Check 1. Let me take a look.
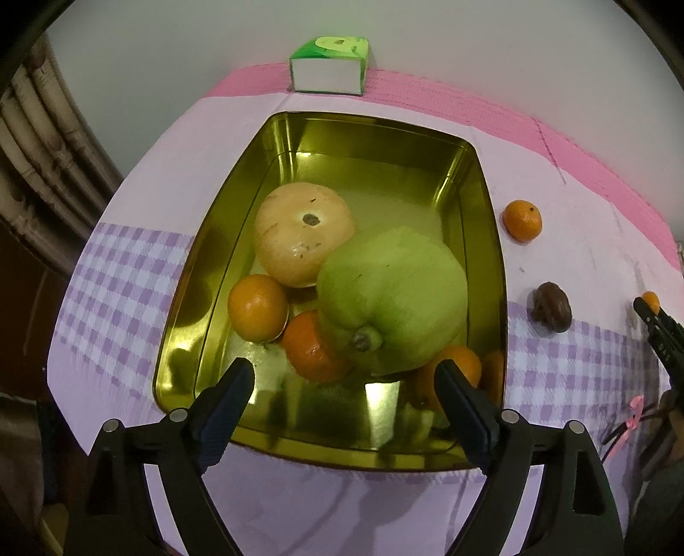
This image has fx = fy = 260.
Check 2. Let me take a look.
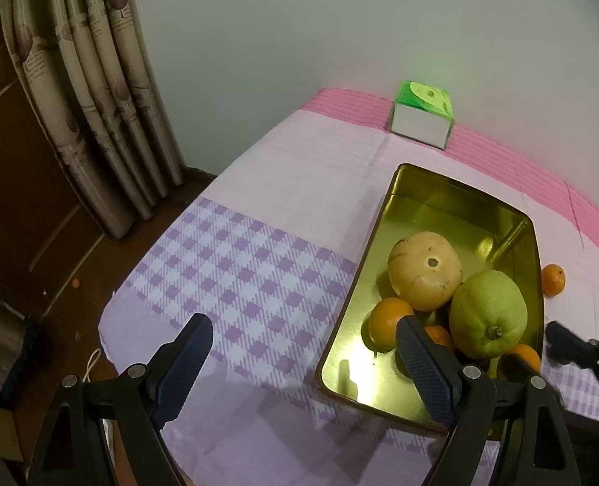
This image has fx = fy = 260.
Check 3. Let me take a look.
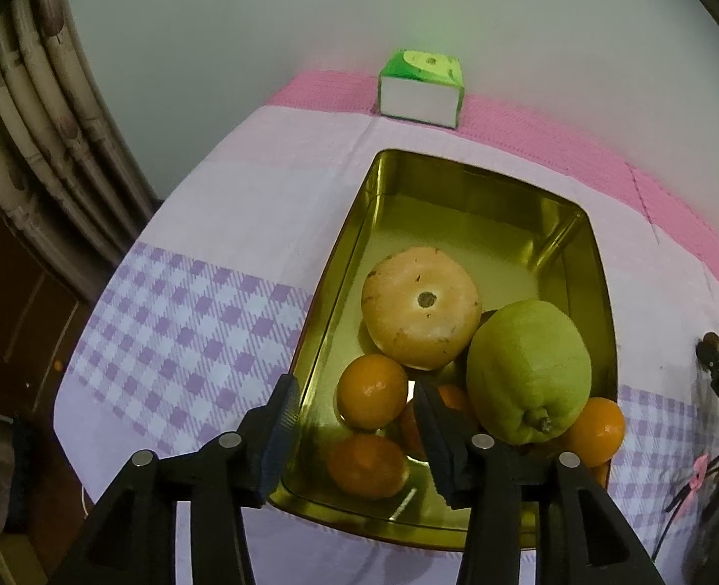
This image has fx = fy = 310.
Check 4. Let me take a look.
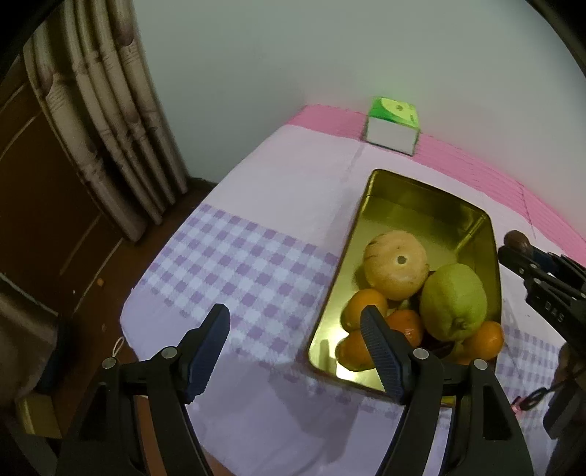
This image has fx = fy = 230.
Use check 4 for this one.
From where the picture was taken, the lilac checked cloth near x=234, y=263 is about 240 millimetres away.
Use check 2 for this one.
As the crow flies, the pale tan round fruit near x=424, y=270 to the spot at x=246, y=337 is 151 millimetres.
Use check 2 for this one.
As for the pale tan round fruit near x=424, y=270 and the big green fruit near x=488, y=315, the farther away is the pale tan round fruit.
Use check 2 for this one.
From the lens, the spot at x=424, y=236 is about 197 millimetres away.
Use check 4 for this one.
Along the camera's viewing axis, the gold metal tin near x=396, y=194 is 267 millimetres out.
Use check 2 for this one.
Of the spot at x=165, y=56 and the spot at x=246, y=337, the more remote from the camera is the spot at x=165, y=56.
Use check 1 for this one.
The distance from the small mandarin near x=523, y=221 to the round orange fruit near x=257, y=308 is 217 millimetres.
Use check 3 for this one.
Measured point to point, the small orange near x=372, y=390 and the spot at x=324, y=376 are 43 millimetres apart.
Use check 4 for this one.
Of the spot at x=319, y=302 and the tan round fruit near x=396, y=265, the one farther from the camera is the spot at x=319, y=302.
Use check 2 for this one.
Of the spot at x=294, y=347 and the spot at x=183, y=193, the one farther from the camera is the spot at x=183, y=193.
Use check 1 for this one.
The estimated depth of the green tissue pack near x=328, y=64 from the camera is 240 millimetres.
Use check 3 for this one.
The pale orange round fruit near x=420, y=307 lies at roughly 145 millimetres from the camera.
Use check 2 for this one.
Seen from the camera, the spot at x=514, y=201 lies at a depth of 288 millimetres.
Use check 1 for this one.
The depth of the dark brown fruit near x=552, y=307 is 148 millimetres.
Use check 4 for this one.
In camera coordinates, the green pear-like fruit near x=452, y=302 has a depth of 128 millimetres.
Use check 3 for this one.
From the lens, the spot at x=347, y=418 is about 143 millimetres away.
